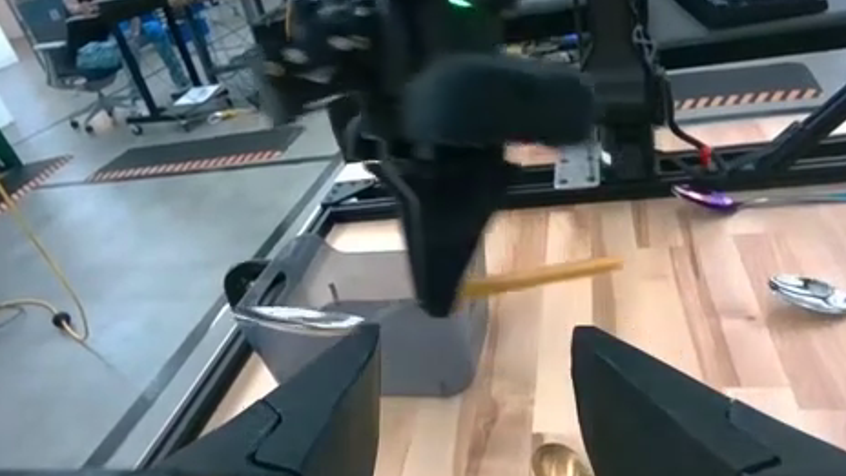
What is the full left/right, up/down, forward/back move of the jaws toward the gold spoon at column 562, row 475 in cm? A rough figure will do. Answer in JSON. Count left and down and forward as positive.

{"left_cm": -8, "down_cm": 22, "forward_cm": 21}

